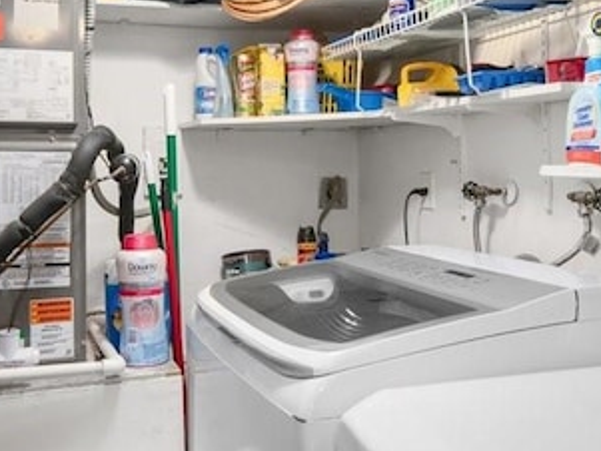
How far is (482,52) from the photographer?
2.29 metres

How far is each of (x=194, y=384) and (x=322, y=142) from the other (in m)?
1.41

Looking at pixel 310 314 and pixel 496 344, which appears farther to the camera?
pixel 310 314

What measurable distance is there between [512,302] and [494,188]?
2.84 ft

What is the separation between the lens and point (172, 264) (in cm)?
220

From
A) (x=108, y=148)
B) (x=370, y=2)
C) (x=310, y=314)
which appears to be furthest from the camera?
(x=370, y=2)

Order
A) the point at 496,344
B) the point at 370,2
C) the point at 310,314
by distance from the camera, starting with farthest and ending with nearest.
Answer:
1. the point at 370,2
2. the point at 310,314
3. the point at 496,344

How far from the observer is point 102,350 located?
2100mm

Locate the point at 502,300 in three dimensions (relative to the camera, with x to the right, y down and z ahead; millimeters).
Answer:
(395, 147, 1388)

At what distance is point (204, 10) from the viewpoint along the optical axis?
2453 millimetres

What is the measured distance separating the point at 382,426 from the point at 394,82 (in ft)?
5.49

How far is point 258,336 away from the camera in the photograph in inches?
54.6

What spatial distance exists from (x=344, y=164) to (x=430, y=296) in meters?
1.55

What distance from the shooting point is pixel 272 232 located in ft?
9.58

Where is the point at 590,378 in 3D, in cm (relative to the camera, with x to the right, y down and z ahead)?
(50, 26, 122)

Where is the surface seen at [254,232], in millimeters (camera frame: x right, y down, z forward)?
(-196, 28, 2883)

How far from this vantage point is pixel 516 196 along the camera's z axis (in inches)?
82.5

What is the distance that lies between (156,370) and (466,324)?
1.05 metres

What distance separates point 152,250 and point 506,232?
3.52 feet

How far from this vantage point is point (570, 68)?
157cm

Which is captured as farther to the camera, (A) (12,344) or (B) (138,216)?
(B) (138,216)

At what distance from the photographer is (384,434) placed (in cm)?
101

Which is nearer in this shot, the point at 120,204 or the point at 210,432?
the point at 210,432
